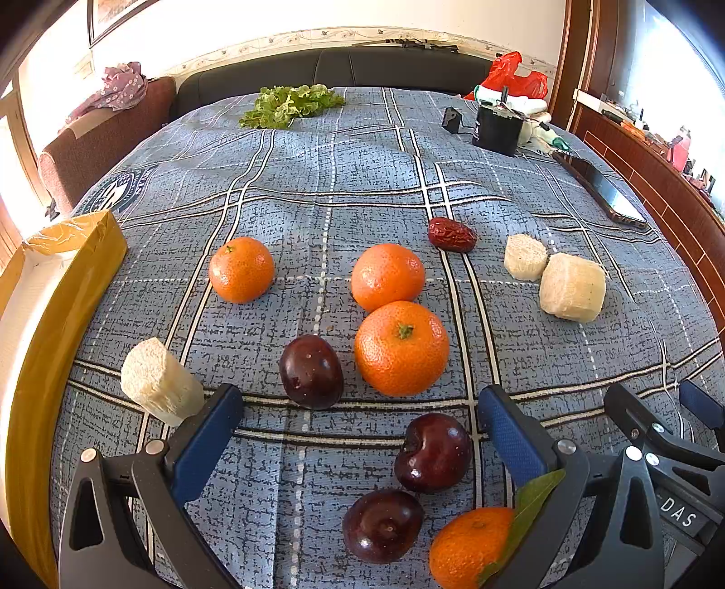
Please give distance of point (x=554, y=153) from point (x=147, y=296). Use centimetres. The distance is about 47.7 cm.
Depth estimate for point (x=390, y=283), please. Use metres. Roughly 0.116 m from the viewpoint.
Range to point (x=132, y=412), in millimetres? About 99 mm.
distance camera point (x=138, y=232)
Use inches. Looks like 7.2 in.
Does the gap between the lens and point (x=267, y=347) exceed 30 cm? No
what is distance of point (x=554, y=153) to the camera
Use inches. The camera is 10.9 in from point (x=554, y=153).
